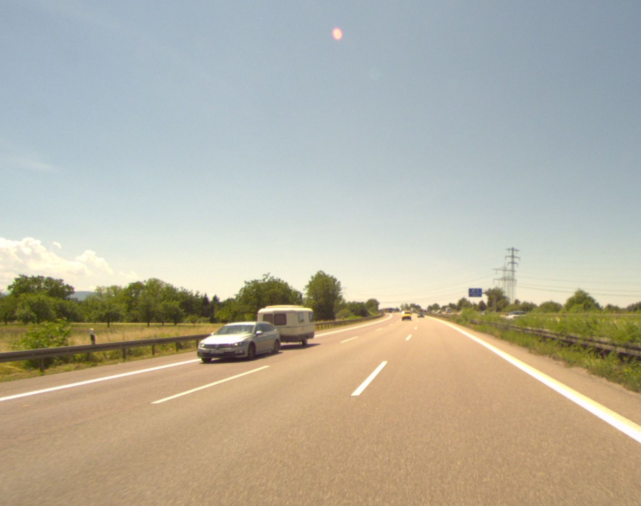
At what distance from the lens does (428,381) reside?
1010 cm

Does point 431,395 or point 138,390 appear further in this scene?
point 138,390

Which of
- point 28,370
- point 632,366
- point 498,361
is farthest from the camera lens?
point 28,370

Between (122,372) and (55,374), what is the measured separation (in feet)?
7.67

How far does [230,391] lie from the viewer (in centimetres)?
1096

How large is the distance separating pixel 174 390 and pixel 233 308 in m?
62.0

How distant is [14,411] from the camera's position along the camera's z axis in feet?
34.1

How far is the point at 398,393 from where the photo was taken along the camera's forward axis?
8.73 metres

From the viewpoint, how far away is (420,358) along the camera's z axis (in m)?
15.3

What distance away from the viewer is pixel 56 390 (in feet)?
43.5

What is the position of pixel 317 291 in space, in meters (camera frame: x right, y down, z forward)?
(0.35, 6.30, 75.75)

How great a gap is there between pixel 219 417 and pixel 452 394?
4.19m

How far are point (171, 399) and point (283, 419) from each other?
381 centimetres

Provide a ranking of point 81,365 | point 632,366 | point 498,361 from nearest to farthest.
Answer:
point 632,366 → point 498,361 → point 81,365

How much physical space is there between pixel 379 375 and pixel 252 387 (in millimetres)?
3158

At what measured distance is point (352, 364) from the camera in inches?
579

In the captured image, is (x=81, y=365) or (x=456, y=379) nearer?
(x=456, y=379)

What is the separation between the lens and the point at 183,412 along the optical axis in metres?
8.78

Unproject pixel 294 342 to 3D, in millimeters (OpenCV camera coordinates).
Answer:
(-1021, 4487, 23109)

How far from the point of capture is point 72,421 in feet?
28.6

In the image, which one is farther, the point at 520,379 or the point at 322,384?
the point at 322,384

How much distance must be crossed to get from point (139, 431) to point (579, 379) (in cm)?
855

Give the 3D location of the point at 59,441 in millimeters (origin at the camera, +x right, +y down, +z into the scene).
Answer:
(-3587, 2759, 7339)
